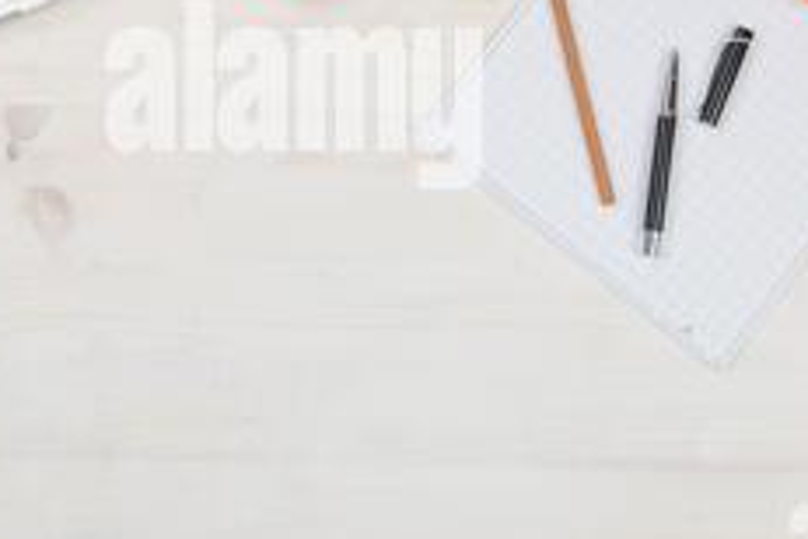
i need the depth for the wooden pencil
A: 0.398 m B: 1.087 m C: 0.657 m
B

How far into the scene is the black pen at 662,162, counting from the camera?
A: 1.082 m B: 0.373 m C: 0.635 m
A

Report the depth value at the white paper notepad.
A: 1.091 m B: 0.702 m C: 1.695 m
A

Is the spot at 386,194 less than 2.3 m away from where the picture was taken?
A: Yes B: No
A

Can you tell if the spot at 113,103 is more than 0.7 m away from the camera?
A: No B: Yes
B

In three-dimensional space, how far apart are the wooden pencil at 575,61 and the white paper notepad at 781,89?
A: 0.062 m B: 0.119 m C: 0.229 m
B

